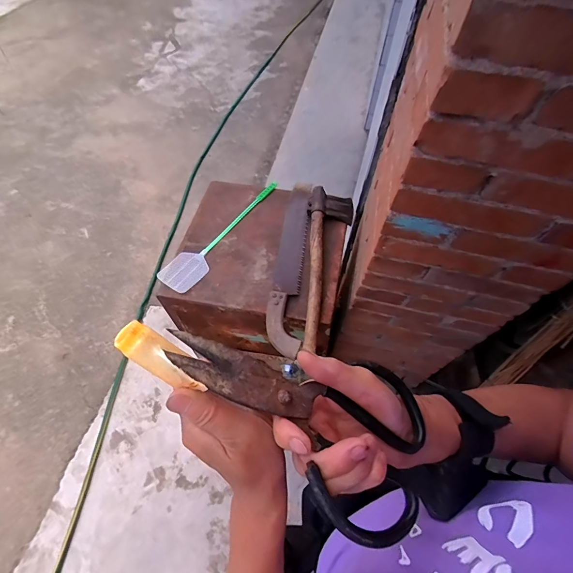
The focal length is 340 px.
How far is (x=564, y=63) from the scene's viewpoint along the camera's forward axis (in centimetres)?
40.4

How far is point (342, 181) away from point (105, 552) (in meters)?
1.93

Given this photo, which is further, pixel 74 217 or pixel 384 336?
pixel 74 217

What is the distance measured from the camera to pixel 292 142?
1970 millimetres

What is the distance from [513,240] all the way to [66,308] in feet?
5.88

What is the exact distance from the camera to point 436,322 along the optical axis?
2.878 ft

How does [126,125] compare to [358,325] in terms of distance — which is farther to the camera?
[126,125]

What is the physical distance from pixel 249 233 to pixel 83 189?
1.59 meters

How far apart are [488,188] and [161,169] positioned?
78.18 inches

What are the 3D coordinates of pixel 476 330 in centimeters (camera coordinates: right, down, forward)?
(48.7, 11.3, 86.1)

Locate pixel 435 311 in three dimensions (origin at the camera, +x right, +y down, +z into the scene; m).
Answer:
(0.364, 0.061, 0.821)

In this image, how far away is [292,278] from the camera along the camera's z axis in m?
0.85

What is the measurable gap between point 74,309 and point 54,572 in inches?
39.52

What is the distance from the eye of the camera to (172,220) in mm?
1886

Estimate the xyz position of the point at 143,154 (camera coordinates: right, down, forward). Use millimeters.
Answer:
(-909, -836, 2133)

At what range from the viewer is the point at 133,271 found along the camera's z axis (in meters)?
1.70

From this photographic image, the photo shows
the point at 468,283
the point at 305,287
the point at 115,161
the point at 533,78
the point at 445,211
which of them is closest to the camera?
the point at 533,78

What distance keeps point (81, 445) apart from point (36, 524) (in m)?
0.26

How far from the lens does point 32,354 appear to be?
1.50 metres

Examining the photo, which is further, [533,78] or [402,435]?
[533,78]

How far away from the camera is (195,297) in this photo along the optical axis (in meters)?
0.84

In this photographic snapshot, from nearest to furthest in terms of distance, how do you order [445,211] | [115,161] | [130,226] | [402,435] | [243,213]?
[402,435] < [445,211] < [243,213] < [130,226] < [115,161]

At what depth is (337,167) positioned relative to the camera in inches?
74.84
